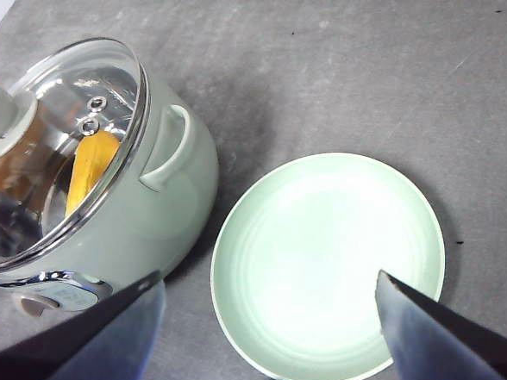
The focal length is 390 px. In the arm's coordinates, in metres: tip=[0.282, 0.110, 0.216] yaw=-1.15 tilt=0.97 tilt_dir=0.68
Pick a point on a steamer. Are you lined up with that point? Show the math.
Steamer: pixel (153, 208)
Going straight down, the gripper lands at: (359, 368)
Gap right in the picture ~ -0.148 m
Gap up in the picture ~ 0.122 m
Picture right, in the arm's axes = (cos(yaw), sin(yaw)) = (cos(-1.15), sin(-1.15)) = (0.408, -0.913)
Picture up, in the arm's axes = (-sin(yaw), cos(yaw)) = (0.913, 0.408)
Move = gap right * picture right + gap up * picture up = -0.148 * (0.408, -0.913) + 0.122 * (0.913, 0.408) = (0.051, 0.185) m
Target = tip + move = (0.282, 0.110) + (0.051, 0.185) = (0.333, 0.295) m
Distance to move = sqrt(0.051**2 + 0.185**2) = 0.192 m
Lined up (within 0.02 m)? 0.192 >= 0.02, so no
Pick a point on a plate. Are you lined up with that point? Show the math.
Plate: pixel (328, 259)
Going straight down, the gripper lands at: (359, 368)
Gap right in the picture ~ -0.018 m
Gap up in the picture ~ 0.091 m
Picture right, in the arm's axes = (cos(yaw), sin(yaw)) = (cos(-1.15), sin(-1.15)) = (0.408, -0.913)
Picture up, in the arm's axes = (-sin(yaw), cos(yaw)) = (0.913, 0.408)
Move = gap right * picture right + gap up * picture up = -0.018 * (0.408, -0.913) + 0.091 * (0.913, 0.408) = (0.076, 0.054) m
Target = tip + move = (0.282, 0.110) + (0.076, 0.054) = (0.358, 0.164) m
Distance to move = sqrt(0.076**2 + 0.054**2) = 0.093 m
Lined up (within 0.02 m)? 0.093 >= 0.02, so no
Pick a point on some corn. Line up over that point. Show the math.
Corn: pixel (90, 168)
Going straight down, the gripper lands at: (359, 368)
Gap right in the picture ~ -0.239 m
Gap up in the picture ~ 0.190 m
Picture right, in the arm's axes = (cos(yaw), sin(yaw)) = (cos(-1.15), sin(-1.15)) = (0.408, -0.913)
Picture up, in the arm's axes = (-sin(yaw), cos(yaw)) = (0.913, 0.408)
Move = gap right * picture right + gap up * picture up = -0.239 * (0.408, -0.913) + 0.190 * (0.913, 0.408) = (0.076, 0.296) m
Target = tip + move = (0.282, 0.110) + (0.076, 0.296) = (0.358, 0.406) m
Distance to move = sqrt(0.076**2 + 0.296**2) = 0.306 m
Lined up before the move (within 0.02 m)? 0.306 >= 0.02, so no
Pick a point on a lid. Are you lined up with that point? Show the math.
Lid: pixel (75, 139)
Going straight down, the gripper lands at: (359, 368)
Gap right in the picture ~ -0.283 m
Gap up in the picture ~ 0.248 m
Picture right, in the arm's axes = (cos(yaw), sin(yaw)) = (cos(-1.15), sin(-1.15)) = (0.408, -0.913)
Picture up, in the arm's axes = (-sin(yaw), cos(yaw)) = (0.913, 0.408)
Move = gap right * picture right + gap up * picture up = -0.283 * (0.408, -0.913) + 0.248 * (0.913, 0.408) = (0.111, 0.360) m
Target = tip + move = (0.282, 0.110) + (0.111, 0.360) = (0.393, 0.470) m
Distance to move = sqrt(0.111**2 + 0.360**2) = 0.377 m
Lined up (within 0.02 m)? 0.377 >= 0.02, so no
